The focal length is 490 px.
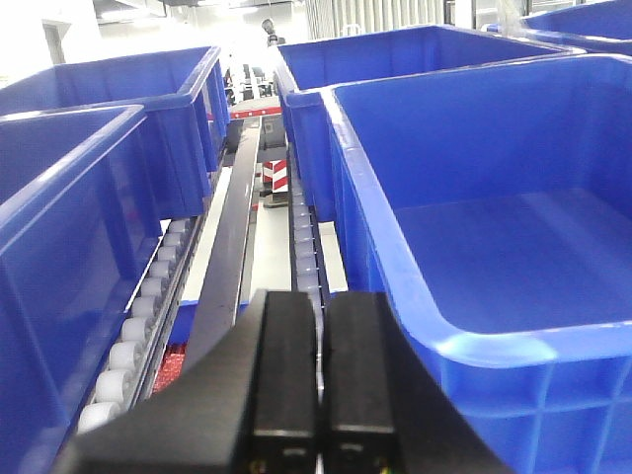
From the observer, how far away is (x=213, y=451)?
63 mm

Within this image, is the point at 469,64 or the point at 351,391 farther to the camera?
the point at 469,64

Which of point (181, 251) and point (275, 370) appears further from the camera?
point (181, 251)

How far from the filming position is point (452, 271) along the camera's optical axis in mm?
486

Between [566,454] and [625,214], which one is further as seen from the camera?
[625,214]

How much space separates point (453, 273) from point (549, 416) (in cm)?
29.8

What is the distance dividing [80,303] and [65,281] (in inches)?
1.27

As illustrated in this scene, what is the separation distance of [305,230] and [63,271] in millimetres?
296

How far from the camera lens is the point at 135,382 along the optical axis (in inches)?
16.75

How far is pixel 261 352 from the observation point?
0.09 metres

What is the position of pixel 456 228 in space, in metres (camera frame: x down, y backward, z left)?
(0.015, -0.561, -0.174)

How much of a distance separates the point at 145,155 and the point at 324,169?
22.5 centimetres

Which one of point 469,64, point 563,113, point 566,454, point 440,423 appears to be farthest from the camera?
point 469,64

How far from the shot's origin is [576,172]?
0.60 metres

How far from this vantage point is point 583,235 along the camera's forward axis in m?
0.52

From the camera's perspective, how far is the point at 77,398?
38.6 centimetres

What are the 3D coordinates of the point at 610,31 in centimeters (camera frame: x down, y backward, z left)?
(-36.0, -95.9, -59.9)

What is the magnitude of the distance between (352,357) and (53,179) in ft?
1.12

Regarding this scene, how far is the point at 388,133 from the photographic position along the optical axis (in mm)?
568

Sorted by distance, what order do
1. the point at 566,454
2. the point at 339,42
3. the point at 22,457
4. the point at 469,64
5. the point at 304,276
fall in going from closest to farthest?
the point at 566,454 → the point at 22,457 → the point at 304,276 → the point at 469,64 → the point at 339,42

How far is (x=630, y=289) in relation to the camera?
42.9 cm

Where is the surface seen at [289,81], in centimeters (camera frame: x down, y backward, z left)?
(-17.2, -62.8, 1.9)

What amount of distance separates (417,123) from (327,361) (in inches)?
19.95
